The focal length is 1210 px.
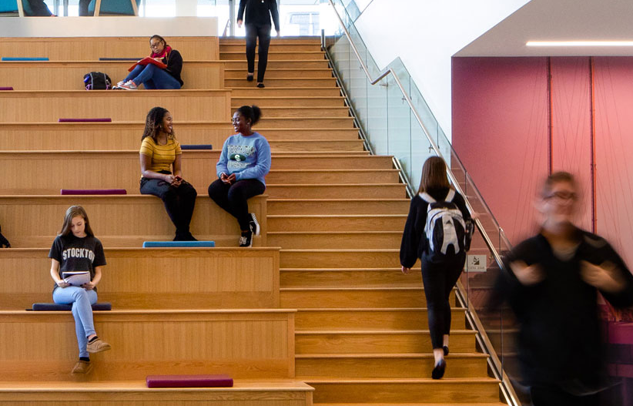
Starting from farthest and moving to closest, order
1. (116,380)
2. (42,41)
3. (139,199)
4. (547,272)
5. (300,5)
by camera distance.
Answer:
(300,5) → (42,41) → (139,199) → (116,380) → (547,272)

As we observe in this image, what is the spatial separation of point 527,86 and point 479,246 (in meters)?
2.52

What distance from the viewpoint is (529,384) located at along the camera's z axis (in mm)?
5145

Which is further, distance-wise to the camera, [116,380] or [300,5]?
[300,5]

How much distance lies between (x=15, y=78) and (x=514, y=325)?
34.8 ft

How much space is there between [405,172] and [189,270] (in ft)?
10.9

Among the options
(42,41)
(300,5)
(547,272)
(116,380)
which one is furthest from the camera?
(300,5)

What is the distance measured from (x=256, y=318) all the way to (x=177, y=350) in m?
0.66

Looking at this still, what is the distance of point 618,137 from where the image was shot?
12.3m

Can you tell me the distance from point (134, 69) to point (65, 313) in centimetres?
572

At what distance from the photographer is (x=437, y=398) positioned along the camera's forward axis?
9453mm

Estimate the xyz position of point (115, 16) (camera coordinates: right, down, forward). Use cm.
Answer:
(-292, -272, 1731)

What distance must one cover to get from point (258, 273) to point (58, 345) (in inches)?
72.4

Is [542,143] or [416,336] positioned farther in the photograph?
[542,143]

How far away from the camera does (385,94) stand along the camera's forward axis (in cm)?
1318

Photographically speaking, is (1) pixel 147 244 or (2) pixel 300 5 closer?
(1) pixel 147 244

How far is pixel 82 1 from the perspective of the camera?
57.4ft

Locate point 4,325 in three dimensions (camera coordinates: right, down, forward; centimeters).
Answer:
(-237, 94, 902)

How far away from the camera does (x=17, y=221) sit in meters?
10.6

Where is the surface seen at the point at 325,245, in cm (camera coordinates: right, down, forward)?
(7, 39, 1146)

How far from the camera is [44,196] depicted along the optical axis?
1078cm

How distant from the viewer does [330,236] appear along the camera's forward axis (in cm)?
1149

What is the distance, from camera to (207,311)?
30.3ft
